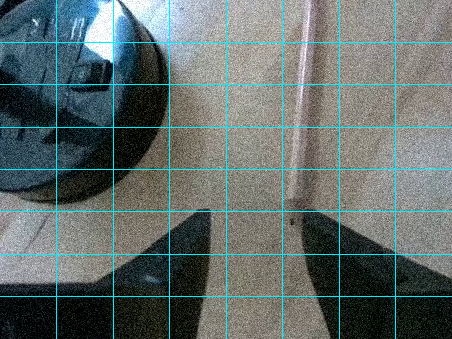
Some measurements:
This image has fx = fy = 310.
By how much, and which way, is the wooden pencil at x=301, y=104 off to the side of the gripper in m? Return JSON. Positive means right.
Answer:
{"right_m": 0.022}
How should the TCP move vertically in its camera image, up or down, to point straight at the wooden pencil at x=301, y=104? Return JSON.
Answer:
{"estimate": "up"}
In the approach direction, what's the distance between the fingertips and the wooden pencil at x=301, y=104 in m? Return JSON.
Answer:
{"estimate_m": 0.054}
